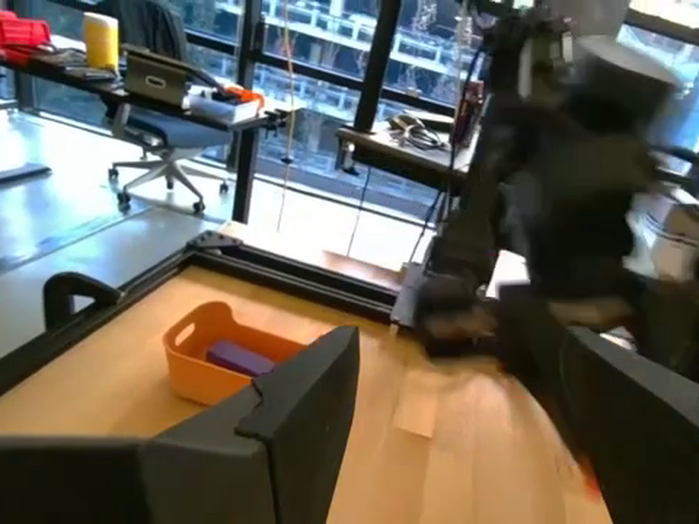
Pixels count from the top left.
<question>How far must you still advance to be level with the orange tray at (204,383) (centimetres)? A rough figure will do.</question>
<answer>About 28 centimetres</answer>
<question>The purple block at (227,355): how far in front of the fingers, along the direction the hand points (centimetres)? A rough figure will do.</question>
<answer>About 33 centimetres</answer>
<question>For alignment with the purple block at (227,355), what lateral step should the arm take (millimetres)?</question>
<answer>209 millimetres left</answer>
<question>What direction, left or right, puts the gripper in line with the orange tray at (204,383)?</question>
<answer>Left</answer>
